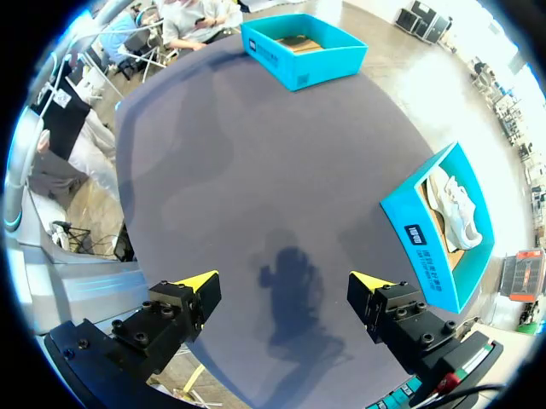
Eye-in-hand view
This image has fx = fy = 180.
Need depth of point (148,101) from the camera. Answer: 46.5 centimetres
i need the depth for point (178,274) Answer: 36.8 centimetres
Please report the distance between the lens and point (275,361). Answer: 33.5 centimetres
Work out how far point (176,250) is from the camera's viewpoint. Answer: 37.9 centimetres
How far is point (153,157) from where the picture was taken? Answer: 42.1 centimetres
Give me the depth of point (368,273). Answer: 38.0 centimetres
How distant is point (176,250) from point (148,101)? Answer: 61.6 centimetres
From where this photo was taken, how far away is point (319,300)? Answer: 36.8 centimetres
